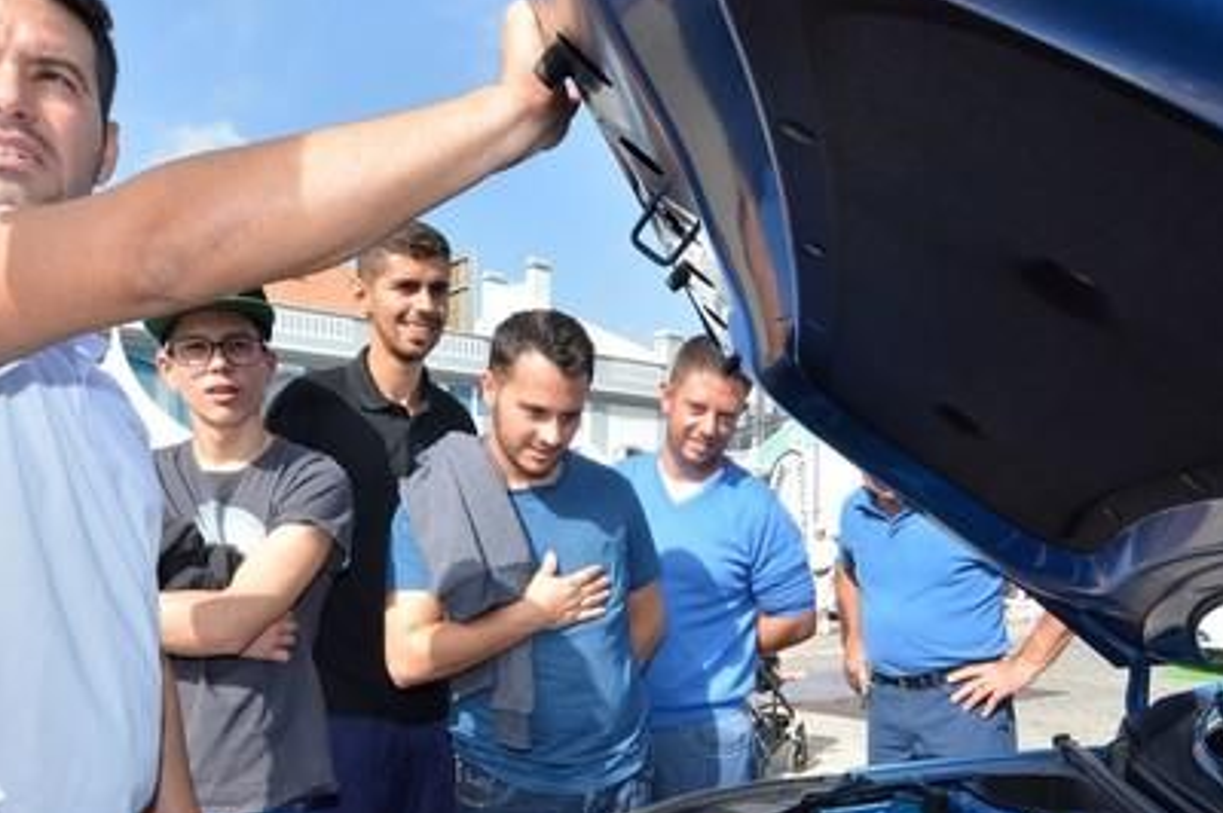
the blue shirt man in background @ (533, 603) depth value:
2.1 metres.
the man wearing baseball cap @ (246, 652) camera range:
2.0 metres.
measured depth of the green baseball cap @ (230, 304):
2.0 metres.
